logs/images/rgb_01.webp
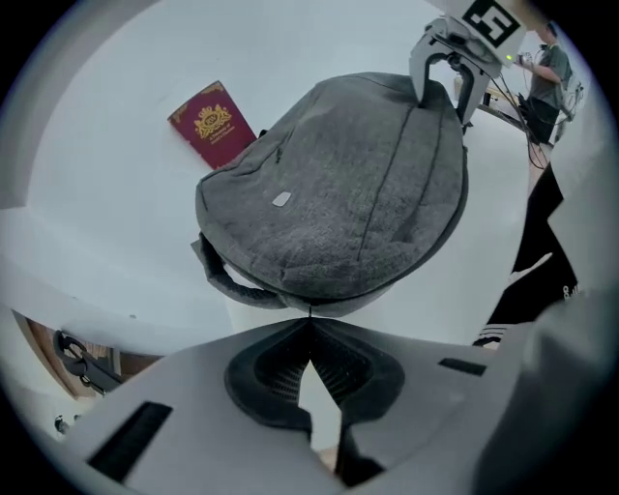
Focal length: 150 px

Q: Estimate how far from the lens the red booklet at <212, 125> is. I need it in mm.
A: 275 millimetres
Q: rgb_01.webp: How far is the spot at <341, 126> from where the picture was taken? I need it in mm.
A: 138 millimetres
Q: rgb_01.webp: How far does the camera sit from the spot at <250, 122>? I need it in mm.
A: 354 millimetres
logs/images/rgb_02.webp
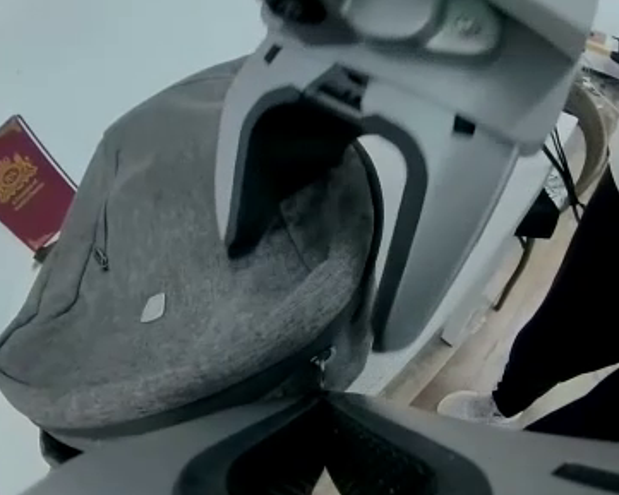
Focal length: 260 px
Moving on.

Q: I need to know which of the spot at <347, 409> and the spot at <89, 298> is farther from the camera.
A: the spot at <89, 298>
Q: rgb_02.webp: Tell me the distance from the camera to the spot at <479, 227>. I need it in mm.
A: 84 millimetres
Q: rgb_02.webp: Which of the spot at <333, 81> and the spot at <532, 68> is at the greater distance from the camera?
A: the spot at <333, 81>
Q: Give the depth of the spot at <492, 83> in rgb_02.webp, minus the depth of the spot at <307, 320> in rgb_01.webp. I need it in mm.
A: -35 millimetres
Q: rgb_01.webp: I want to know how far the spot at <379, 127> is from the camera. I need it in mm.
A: 114 millimetres
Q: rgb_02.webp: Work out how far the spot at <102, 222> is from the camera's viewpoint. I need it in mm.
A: 228 millimetres
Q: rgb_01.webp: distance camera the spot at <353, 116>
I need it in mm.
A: 127 millimetres
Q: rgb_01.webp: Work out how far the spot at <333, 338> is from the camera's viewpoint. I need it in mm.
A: 77 millimetres
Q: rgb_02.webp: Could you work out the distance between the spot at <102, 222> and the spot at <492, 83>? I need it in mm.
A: 316 millimetres
